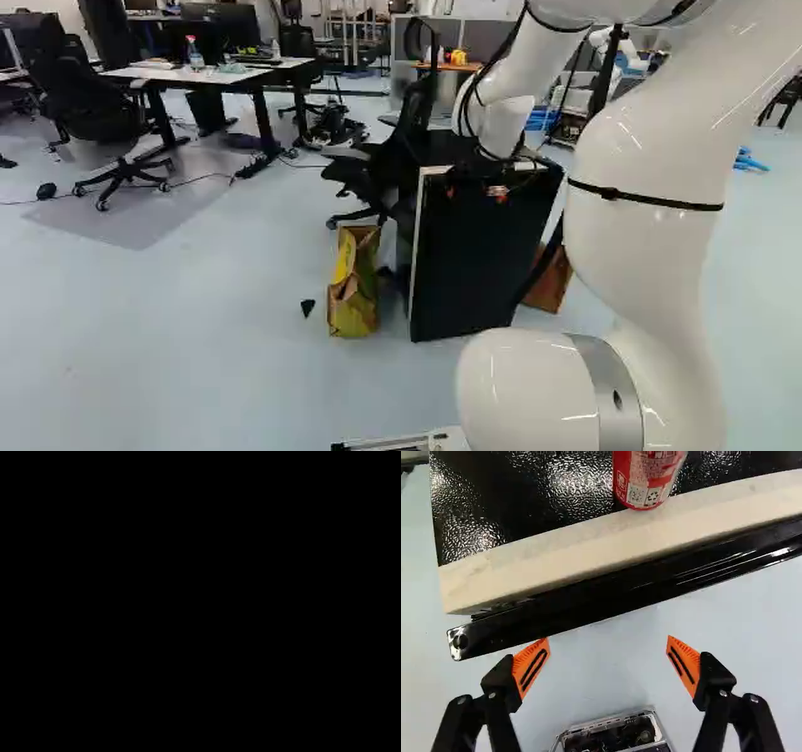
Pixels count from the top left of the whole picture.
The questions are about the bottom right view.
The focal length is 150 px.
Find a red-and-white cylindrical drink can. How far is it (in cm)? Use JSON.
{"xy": [646, 479], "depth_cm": 11.6}
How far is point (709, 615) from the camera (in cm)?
94.1
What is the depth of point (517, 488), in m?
0.162
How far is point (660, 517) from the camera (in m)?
0.149
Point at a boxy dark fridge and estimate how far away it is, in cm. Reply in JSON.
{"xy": [520, 498], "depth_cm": 16.1}
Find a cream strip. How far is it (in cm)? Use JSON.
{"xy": [589, 545], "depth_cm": 14.9}
